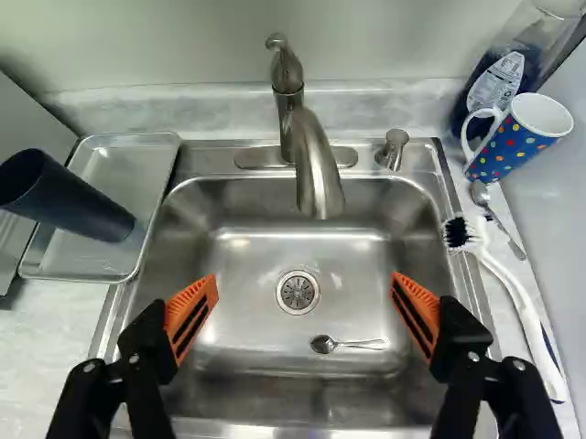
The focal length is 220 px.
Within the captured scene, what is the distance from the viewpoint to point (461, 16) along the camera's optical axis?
12.66 inches

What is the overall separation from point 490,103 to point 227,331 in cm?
70.1

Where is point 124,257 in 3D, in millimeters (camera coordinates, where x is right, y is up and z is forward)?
(-317, -52, 392)

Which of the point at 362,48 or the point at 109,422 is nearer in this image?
the point at 109,422

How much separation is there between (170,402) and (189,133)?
0.53m

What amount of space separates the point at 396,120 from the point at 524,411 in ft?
1.64

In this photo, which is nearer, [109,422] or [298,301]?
[109,422]

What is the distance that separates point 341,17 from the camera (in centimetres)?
32.9

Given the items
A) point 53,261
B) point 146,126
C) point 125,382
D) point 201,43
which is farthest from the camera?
point 146,126

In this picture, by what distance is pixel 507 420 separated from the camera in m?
0.09

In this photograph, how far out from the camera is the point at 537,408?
0.08 metres

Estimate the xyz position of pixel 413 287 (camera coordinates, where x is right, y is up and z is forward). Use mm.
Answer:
(77, -41, 150)

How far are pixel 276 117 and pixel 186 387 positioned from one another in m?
0.56

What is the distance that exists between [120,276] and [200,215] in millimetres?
209

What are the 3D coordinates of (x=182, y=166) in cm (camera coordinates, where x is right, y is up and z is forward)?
(-25.5, 13.3, 47.1)

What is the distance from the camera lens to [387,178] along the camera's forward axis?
0.44 meters

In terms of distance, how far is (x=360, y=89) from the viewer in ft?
1.36

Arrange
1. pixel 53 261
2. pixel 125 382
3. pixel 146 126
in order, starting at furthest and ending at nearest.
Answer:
pixel 146 126 → pixel 53 261 → pixel 125 382

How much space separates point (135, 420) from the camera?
80 millimetres

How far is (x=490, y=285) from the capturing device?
13.84 inches

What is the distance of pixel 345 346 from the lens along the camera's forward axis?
0.51 m

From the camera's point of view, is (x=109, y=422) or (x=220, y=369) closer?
(x=109, y=422)

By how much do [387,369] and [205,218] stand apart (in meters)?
0.55
